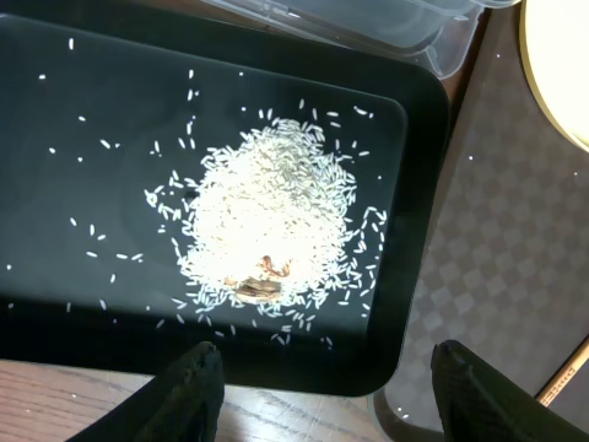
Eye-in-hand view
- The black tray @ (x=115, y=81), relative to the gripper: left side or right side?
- Left.
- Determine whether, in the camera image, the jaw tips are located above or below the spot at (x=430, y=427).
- Above.
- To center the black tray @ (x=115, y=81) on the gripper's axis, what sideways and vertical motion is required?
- Left by 0.118 meters, then up by 0.045 meters.
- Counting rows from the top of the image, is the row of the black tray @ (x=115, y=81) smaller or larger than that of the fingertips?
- Smaller.
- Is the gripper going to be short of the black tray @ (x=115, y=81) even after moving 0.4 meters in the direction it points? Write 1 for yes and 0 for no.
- 0
